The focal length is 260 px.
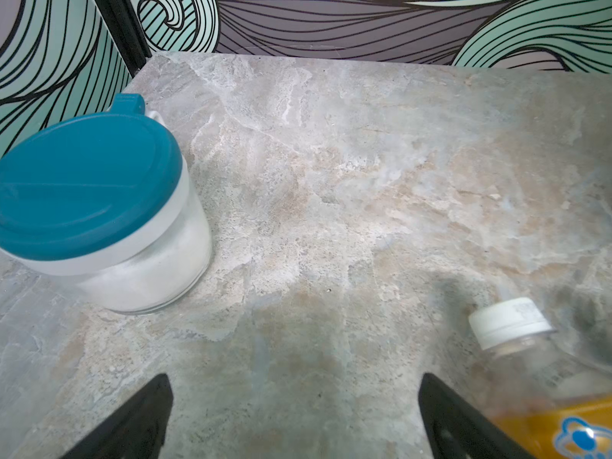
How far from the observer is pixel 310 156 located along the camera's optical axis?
0.244m

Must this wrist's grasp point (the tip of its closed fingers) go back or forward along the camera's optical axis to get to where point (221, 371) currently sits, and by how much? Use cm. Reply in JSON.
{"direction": "forward", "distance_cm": 5.1}

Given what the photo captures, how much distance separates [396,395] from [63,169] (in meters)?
0.197

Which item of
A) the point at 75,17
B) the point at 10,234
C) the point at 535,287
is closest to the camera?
the point at 10,234

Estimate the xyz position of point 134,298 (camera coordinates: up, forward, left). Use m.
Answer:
(-0.036, 0.137, 0.095)

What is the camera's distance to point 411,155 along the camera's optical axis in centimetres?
24.8

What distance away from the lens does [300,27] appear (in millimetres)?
349

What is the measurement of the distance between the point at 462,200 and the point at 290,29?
30.3 centimetres

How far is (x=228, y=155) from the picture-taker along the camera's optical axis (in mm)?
243

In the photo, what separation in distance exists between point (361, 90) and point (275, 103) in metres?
0.103

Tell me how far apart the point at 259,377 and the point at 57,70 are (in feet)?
1.211

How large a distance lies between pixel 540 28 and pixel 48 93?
576 millimetres

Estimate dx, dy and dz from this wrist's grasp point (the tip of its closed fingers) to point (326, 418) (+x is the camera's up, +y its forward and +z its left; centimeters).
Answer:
(-4.0, 4.1, -1.6)

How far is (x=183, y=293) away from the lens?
160 millimetres

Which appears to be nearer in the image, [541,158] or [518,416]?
[518,416]

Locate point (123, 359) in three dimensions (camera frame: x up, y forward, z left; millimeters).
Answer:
(-72, 145, 107)

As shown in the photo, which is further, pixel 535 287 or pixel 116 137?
pixel 535 287

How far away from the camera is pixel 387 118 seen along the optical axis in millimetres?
280

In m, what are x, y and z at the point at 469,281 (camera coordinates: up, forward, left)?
(-0.033, 0.180, -0.111)

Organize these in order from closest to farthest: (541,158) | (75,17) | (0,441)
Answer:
(0,441) → (541,158) → (75,17)

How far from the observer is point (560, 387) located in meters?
0.100

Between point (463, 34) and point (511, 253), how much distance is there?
11.66 inches

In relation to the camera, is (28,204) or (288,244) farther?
(288,244)

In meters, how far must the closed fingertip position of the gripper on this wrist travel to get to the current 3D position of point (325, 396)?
0.058

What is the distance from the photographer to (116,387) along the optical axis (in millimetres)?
137

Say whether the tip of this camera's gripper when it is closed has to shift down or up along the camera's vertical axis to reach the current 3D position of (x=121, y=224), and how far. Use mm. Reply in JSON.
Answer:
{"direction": "up", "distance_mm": 55}

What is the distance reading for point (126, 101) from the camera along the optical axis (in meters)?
0.144
